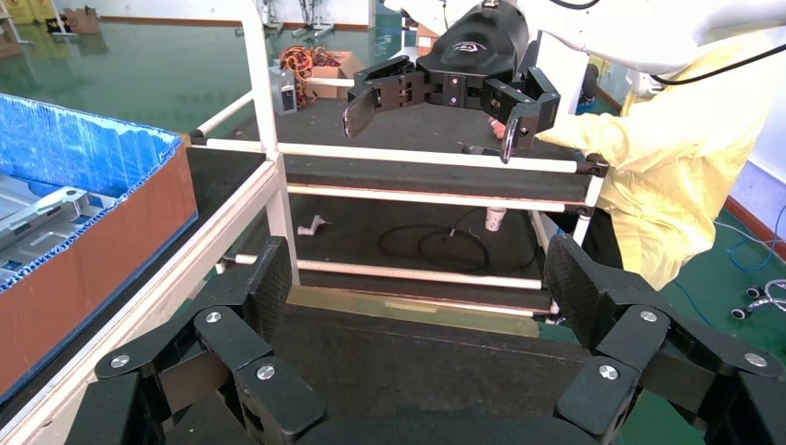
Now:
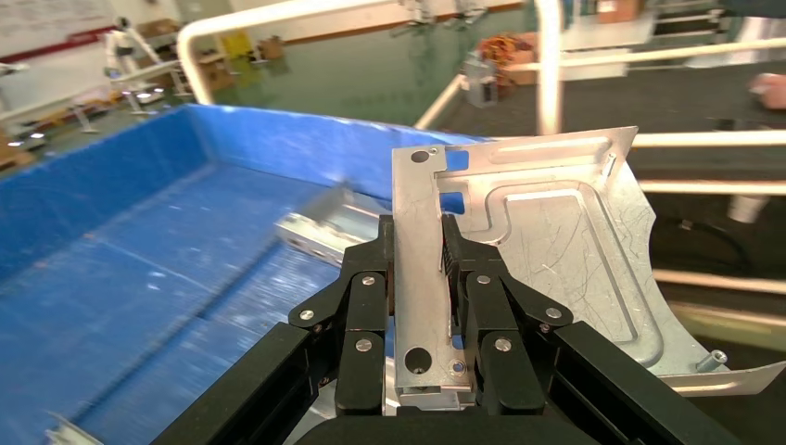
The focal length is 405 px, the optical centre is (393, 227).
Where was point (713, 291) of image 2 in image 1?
[461, 287]
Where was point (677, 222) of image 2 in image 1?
[449, 231]
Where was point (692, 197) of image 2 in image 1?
[459, 210]
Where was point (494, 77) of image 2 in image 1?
[294, 86]
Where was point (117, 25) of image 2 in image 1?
out of view
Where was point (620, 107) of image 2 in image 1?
[397, 127]
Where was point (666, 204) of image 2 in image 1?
[439, 214]
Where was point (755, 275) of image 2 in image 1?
[491, 273]
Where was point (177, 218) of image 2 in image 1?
out of view
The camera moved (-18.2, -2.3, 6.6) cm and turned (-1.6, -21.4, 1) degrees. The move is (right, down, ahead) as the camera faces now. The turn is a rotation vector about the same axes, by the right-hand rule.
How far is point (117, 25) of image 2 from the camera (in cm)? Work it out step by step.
Same point in image 1: out of view, so can't triangulate
Depth by eye ≈ 384.3 cm
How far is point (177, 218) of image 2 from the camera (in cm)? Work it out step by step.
Same point in image 1: out of view, so can't triangulate
Depth by eye ≈ 48.3 cm
